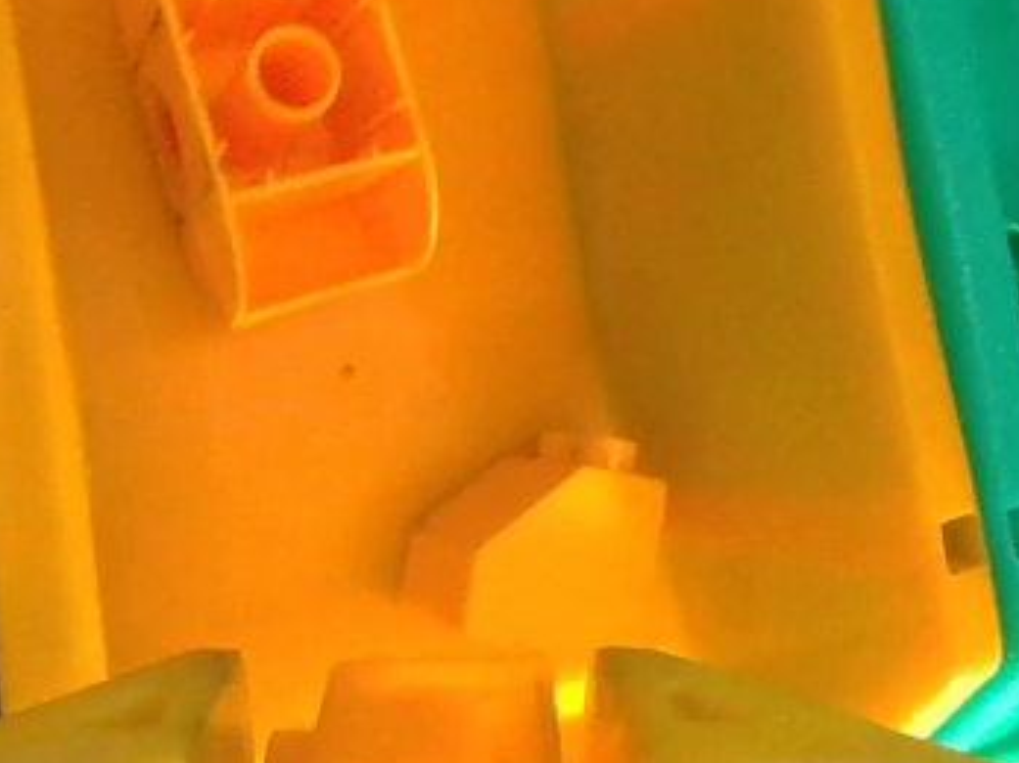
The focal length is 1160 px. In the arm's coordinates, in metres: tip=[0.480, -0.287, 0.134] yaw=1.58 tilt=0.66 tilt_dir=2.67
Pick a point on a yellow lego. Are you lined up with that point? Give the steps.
Yellow lego: at (412, 761)
Spot straight below the gripper: (417, 709)
Error right in the picture ≈ -0.004 m
Error up in the picture ≈ -0.001 m
Picture right, in the arm's axes = (cos(yaw), sin(yaw)) = (cos(1.58), sin(1.58)) = (-0.009, 1.000)
Picture up, in the arm's axes = (-sin(yaw), cos(yaw)) = (-1.000, -0.009)
Move = error right × picture right + error up × picture up = -0.004 × (-0.009, 1.000) + (-0.001) × (-1.000, -0.009) = (0.001, -0.004) m
New position = tip + move = (0.480, -0.287) + (0.001, -0.004) = (0.481, -0.291) m
Length of the move = √(0.001² + (-0.004)²) = 0.004 m
Lined up (within 0.02 m)? 0.004 < 0.02, so yes
